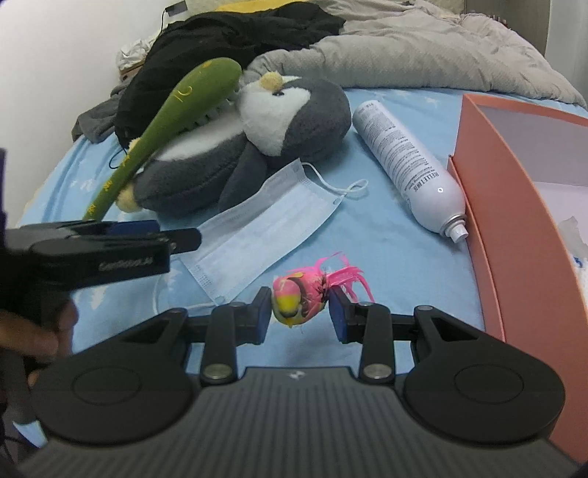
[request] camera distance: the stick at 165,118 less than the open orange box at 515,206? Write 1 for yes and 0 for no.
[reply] 0
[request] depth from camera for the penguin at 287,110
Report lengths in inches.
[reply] I'd estimate 11.4 in.
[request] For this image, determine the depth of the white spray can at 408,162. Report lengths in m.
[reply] About 0.271 m.
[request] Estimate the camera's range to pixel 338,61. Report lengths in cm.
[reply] 44.5 cm, roughly.
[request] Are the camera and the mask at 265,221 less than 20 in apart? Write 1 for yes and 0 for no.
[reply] 1
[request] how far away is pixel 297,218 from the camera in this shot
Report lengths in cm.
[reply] Looks like 30.1 cm.
